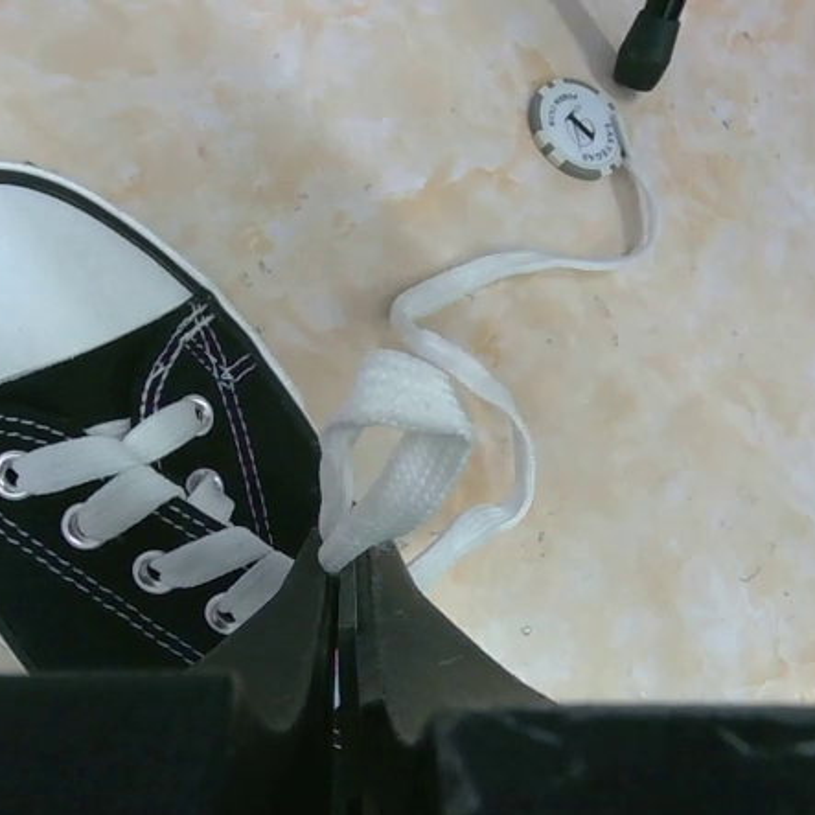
forward reach from the fingertips to the shoe @ column 92, row 436: 2.1 centimeters
L/R of the shoe @ column 92, row 436 w.r.t. gripper: Left
